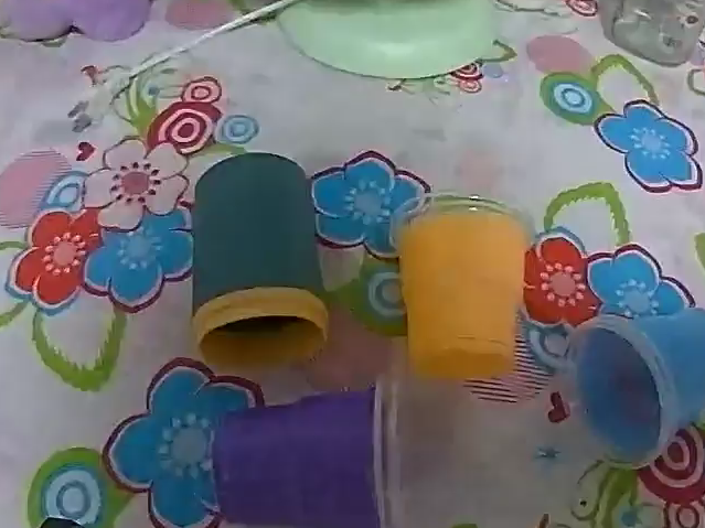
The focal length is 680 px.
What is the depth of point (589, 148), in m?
0.453
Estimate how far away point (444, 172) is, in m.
0.430
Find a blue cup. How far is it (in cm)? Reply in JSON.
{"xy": [671, 351], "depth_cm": 30.2}
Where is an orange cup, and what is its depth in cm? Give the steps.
Location: (462, 246)
Endpoints: (402, 287), (522, 287)
Span in pixels = 522 - 402 = 120 px
Real span ≈ 6.0 cm
Depth = focal length × real span / span in pixels = 680 × 6.0 / 120 = 34.0 cm
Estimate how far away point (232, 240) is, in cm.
33.1
